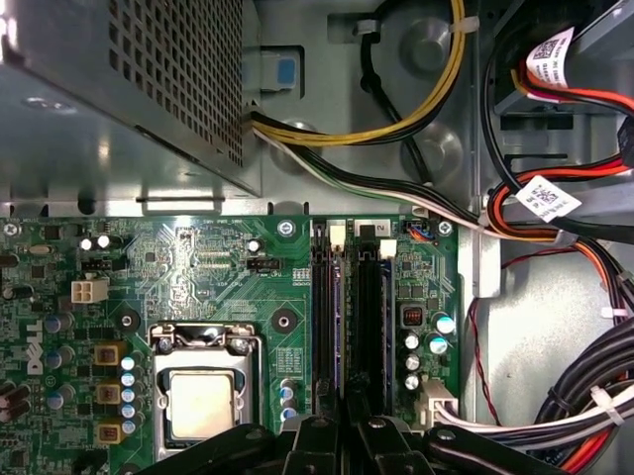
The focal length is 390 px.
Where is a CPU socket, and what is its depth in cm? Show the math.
Pixel: (208, 366)
Edges: (153, 391), (262, 386)
Apparent span = √((262 - 153)² + (391 - 386)²) = 109 px
Real span ≈ 5.0 cm
Depth = focal length · real span / apparent span = 390 · 5.0 / 109 = 17.9 cm
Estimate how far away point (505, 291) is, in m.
0.192
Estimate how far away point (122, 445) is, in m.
0.186
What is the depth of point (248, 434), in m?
0.099
